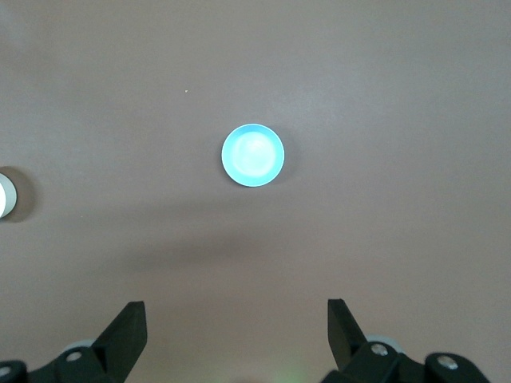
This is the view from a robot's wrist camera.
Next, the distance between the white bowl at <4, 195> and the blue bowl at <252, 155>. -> 49.4 cm
